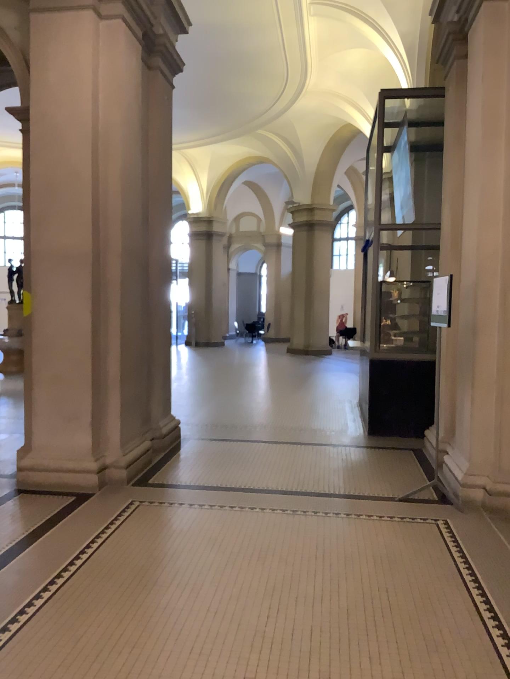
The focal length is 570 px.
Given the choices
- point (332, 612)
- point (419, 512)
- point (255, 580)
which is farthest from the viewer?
point (419, 512)

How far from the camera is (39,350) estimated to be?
4758mm

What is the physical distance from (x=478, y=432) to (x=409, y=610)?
194 centimetres

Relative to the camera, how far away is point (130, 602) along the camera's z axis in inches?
117

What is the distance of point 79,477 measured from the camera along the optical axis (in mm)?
4715

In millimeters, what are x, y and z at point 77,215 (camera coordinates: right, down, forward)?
(-1490, -989, 4805)

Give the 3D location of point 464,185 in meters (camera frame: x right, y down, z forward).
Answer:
(1.69, -1.18, 4.59)

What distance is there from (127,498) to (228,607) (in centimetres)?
181

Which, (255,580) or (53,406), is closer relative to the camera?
(255,580)

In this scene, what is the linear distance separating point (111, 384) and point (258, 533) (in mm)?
1877

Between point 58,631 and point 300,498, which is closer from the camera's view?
point 58,631

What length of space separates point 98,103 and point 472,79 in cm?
305

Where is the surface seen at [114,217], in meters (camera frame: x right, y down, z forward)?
(-1.19, -0.98, 4.88)

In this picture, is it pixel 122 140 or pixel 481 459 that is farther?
pixel 122 140

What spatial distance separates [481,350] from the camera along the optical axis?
4438 millimetres

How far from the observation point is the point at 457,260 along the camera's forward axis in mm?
4750

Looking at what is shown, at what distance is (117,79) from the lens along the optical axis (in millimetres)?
4809

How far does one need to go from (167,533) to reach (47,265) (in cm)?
239

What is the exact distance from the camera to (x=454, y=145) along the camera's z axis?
4809 mm

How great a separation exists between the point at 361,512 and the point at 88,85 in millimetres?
4067

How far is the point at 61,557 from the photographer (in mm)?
3459

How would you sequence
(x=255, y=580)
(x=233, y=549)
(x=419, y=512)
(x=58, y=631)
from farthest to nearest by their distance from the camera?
(x=419, y=512), (x=233, y=549), (x=255, y=580), (x=58, y=631)

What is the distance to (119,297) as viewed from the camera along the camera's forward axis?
495 centimetres
